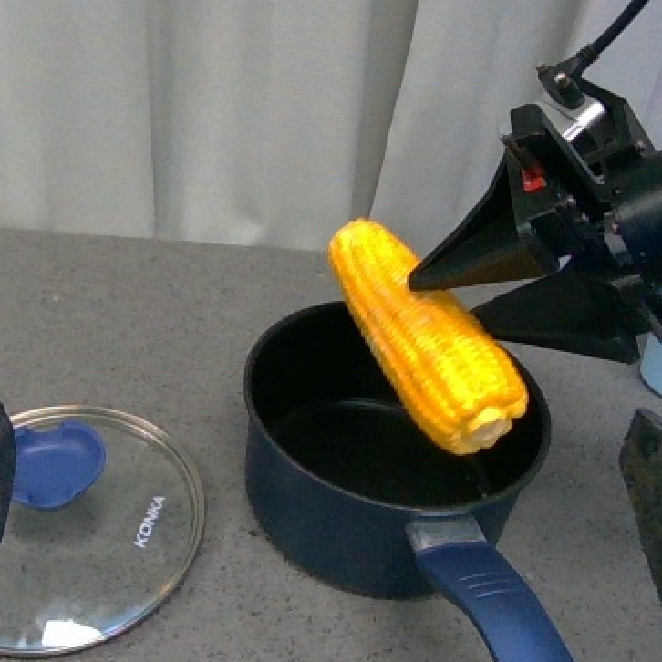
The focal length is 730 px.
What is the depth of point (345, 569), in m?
0.38
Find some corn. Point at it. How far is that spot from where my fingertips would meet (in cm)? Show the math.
Where the fingertips would meet: at (319, 429), depth: about 10.2 cm
Corn: at (458, 385), depth: about 30.1 cm
Forward = object depth - fingertip depth = 30.1 - 10.2 = 19.9 cm
Right of the fingertips: about 7.8 cm
Down from the fingertips: about 1.8 cm
Straight-line distance = sqrt(forward^2 + right^2 + down^2) = sqrt(19.9^2 + 7.8^2 + 1.8^2) = 21.4 cm
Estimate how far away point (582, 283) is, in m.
0.30
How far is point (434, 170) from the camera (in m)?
0.65
